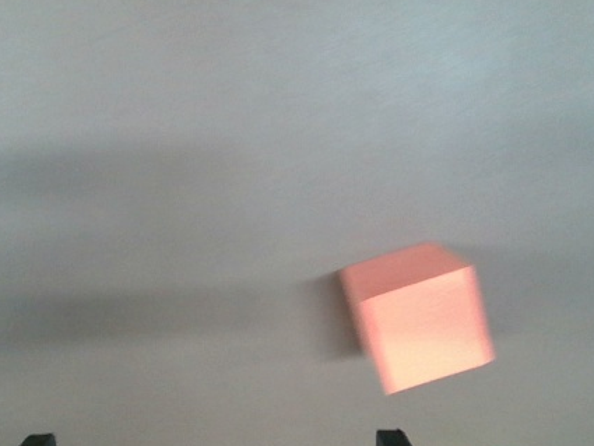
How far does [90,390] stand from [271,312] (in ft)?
0.441

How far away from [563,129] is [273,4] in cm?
19.5

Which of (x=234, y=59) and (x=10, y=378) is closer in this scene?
(x=234, y=59)

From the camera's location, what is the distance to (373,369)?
36.9 centimetres

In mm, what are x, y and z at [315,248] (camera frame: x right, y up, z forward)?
(11, -16, 349)

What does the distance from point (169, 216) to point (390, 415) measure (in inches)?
8.06

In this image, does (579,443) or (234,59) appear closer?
(234,59)

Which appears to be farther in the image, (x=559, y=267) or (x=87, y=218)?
(x=559, y=267)

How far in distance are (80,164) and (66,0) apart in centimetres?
9.4

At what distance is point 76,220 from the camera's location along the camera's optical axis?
329 millimetres

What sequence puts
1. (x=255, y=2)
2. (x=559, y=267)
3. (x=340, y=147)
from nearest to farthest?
(x=255, y=2) < (x=340, y=147) < (x=559, y=267)

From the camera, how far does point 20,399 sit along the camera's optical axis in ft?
1.141

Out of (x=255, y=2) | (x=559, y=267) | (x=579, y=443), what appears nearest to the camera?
(x=255, y=2)

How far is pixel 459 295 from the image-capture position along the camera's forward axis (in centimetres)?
30.0

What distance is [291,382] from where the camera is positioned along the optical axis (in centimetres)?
36.5

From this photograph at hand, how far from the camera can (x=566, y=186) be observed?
359mm

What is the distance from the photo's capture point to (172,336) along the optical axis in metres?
0.350

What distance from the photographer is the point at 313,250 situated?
0.349 metres

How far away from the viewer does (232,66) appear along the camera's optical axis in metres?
0.322

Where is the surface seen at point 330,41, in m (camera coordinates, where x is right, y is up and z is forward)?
(0.019, 0.107, 0.325)

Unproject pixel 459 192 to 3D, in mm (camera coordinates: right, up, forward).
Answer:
(102, 19, 352)

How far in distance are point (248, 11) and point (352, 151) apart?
0.103 meters
